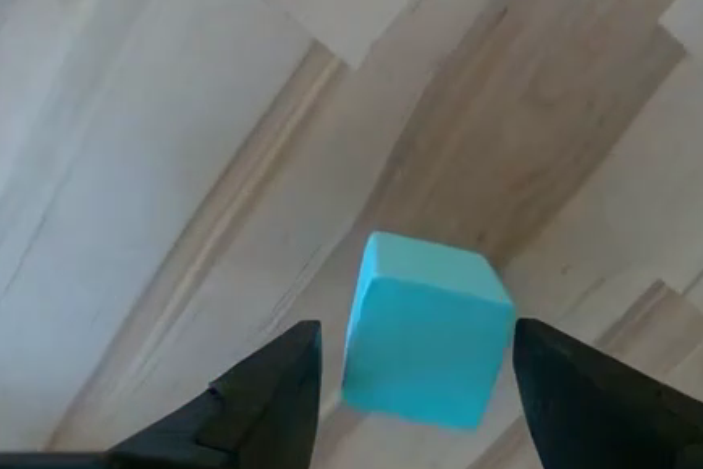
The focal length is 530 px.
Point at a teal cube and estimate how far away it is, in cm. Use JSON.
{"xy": [425, 332], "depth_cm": 9.8}
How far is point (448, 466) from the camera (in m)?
0.145
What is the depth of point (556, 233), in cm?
12.5
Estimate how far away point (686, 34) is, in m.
0.112
